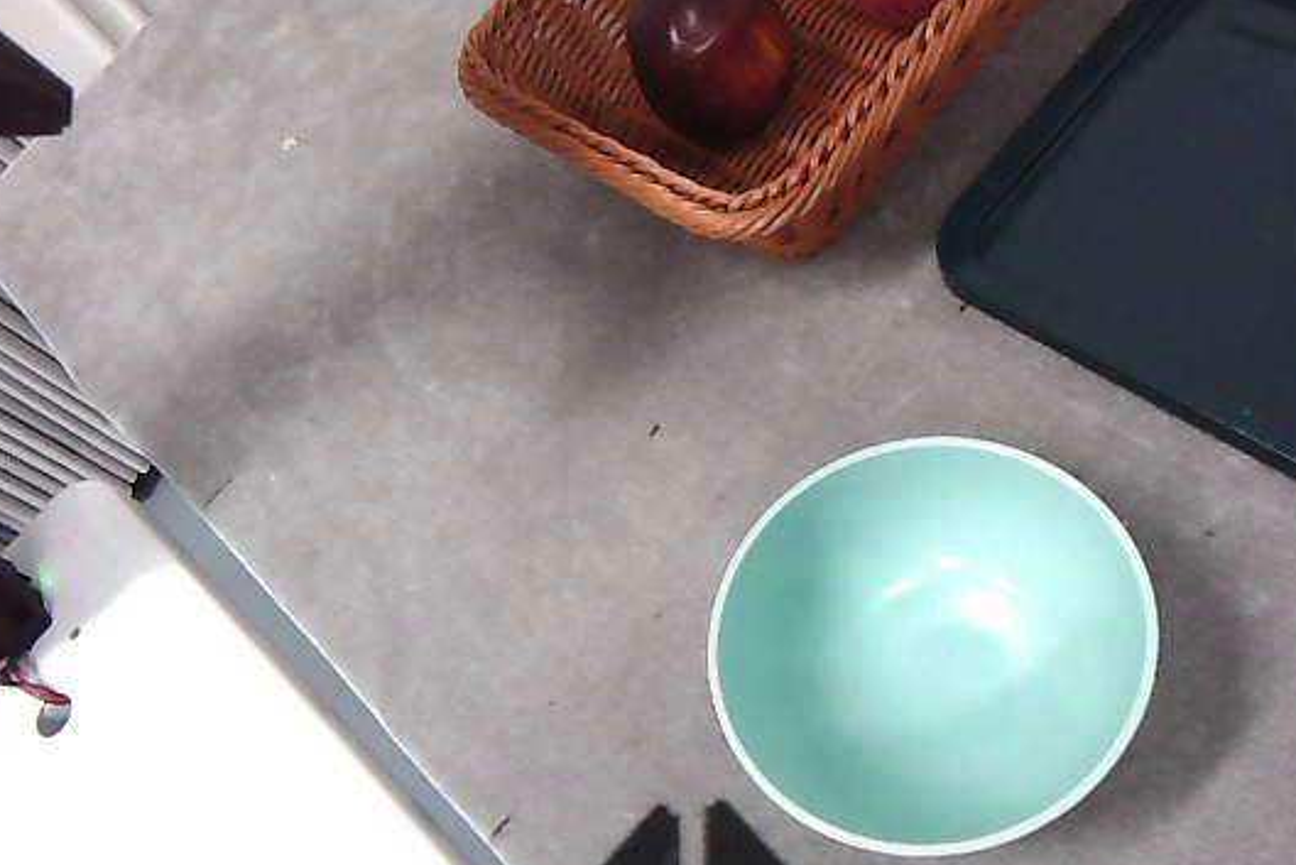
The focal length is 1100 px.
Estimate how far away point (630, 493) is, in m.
0.420
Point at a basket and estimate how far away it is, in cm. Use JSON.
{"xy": [545, 62], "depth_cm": 47.1}
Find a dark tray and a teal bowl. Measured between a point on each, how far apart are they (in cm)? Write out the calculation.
Dark tray: at (1213, 221), depth: about 37.2 cm
Teal bowl: at (937, 616), depth: about 35.0 cm
Difference in the image plane: about 16.3 cm
Depth difference = 37.2 - 35.0 = 2.2 cm
Total distance = sqrt(difference in the image plane^2 + depth difference^2) = sqrt(16.3^2 + 2.2^2) = 16.4 cm
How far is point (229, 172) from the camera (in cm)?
58.8
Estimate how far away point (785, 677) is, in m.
0.338
